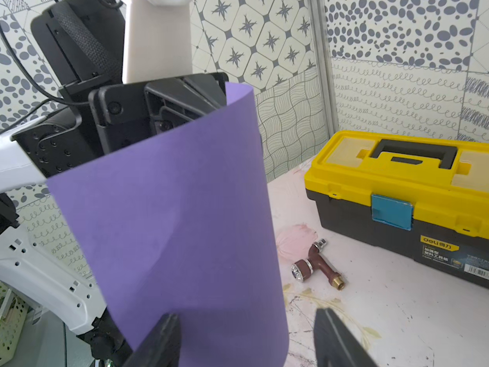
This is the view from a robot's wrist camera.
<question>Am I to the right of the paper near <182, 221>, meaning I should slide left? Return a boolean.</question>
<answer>True</answer>
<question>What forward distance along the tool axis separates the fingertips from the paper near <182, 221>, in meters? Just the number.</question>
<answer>0.009</answer>
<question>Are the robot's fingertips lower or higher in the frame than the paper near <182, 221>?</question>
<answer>Lower</answer>
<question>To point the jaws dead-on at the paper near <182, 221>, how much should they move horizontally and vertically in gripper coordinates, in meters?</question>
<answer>left: 0.021 / up: 0.036</answer>
